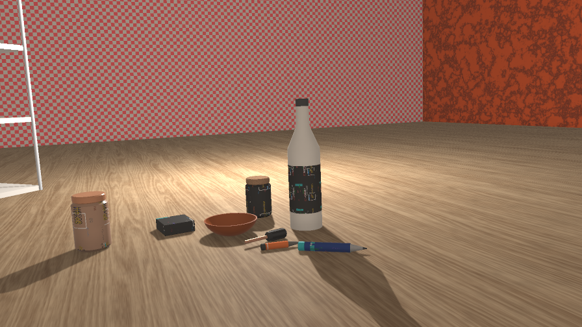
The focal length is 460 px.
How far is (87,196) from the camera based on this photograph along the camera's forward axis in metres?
0.953

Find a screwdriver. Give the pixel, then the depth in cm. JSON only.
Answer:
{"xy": [270, 235], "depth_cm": 97.8}

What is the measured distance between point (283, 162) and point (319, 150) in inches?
47.52

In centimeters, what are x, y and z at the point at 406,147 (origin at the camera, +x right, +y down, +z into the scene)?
(68.0, -9.3, 270.7)

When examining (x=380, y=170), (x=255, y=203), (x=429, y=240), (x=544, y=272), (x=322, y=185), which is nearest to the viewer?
(x=544, y=272)

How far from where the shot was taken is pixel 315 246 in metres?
0.903

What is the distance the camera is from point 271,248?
930 millimetres

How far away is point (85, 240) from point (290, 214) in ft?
1.458

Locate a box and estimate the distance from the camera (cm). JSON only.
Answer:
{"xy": [175, 224], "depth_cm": 106.8}

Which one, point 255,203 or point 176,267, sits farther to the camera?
point 255,203

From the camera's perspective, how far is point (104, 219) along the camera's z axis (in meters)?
0.973

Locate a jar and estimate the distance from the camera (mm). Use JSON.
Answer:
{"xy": [90, 221], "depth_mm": 951}

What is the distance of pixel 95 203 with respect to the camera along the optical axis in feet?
3.139

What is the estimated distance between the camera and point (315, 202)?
1.057m

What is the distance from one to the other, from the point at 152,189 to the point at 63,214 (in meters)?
0.385

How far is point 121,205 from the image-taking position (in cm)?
140.6

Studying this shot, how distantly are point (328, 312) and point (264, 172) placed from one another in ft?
4.409

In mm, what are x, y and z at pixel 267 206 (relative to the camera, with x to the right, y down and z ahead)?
(-61, 112, 1193)

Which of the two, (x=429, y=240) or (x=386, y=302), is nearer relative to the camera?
(x=386, y=302)

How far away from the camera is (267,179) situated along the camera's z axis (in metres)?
1.194
